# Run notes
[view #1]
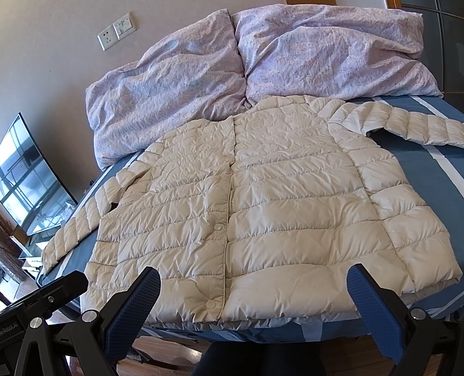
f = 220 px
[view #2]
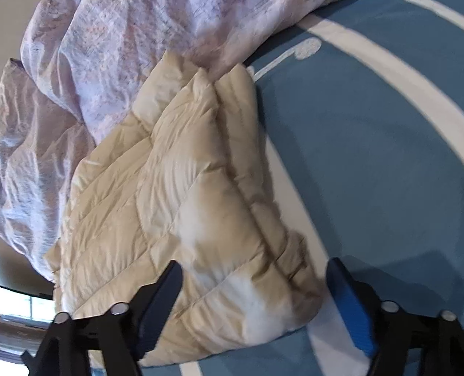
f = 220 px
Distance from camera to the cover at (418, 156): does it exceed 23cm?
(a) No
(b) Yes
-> a
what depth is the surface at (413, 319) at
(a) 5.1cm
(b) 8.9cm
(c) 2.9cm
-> a
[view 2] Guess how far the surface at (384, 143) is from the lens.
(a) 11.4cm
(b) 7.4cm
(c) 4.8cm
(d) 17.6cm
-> a
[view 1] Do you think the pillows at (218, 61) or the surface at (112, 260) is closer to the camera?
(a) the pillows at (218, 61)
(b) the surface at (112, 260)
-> b
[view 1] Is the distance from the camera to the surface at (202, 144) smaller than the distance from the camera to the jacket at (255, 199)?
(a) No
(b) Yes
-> a
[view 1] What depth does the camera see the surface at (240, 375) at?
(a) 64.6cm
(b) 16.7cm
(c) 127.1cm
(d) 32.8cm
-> d
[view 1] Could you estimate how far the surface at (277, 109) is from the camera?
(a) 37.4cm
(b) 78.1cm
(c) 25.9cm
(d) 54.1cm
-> d
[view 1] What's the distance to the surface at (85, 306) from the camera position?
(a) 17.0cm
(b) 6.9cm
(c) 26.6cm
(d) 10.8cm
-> c
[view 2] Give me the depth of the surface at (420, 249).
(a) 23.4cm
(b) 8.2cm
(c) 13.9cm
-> b
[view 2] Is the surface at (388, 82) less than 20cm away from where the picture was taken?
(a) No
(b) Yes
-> b
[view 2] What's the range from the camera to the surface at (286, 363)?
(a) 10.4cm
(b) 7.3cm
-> a
